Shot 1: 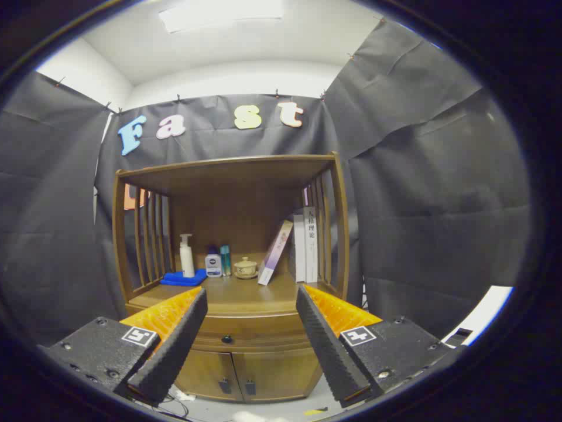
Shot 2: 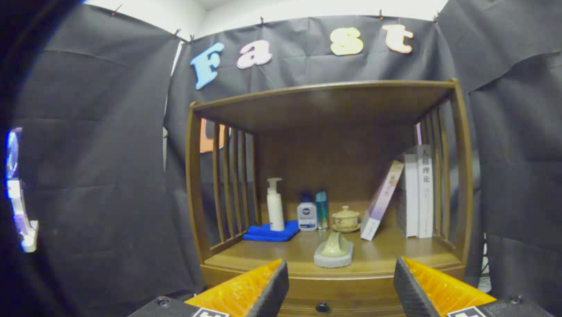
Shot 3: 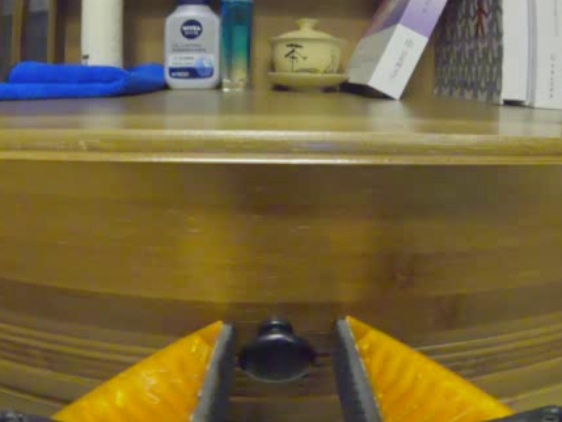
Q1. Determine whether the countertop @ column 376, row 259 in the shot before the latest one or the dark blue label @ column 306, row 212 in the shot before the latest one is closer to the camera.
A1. The countertop

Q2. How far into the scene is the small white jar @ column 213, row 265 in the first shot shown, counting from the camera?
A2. 25.0 inches

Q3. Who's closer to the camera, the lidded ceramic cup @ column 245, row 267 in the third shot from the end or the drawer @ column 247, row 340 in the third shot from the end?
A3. The drawer

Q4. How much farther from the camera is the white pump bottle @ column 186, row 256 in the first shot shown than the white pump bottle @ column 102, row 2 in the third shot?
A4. 9.6 inches

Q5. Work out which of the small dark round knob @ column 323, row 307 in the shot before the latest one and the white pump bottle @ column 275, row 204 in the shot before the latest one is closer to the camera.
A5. The small dark round knob

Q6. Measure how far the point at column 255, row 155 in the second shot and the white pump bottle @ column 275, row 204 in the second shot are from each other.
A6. 8.3 inches

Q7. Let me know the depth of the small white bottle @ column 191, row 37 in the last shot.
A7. 15.6 inches

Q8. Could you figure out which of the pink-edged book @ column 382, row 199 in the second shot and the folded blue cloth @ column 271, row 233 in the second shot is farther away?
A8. The folded blue cloth

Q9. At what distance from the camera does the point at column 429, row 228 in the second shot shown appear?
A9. 17.4 inches

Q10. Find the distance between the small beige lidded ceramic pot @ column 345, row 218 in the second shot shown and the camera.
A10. 24.1 inches

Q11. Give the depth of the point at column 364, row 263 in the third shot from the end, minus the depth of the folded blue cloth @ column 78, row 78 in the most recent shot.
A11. 27.5 inches

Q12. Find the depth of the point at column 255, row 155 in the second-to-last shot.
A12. 30.9 inches

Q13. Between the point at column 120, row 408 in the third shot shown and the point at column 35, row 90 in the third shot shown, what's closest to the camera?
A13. The point at column 120, row 408 in the third shot shown

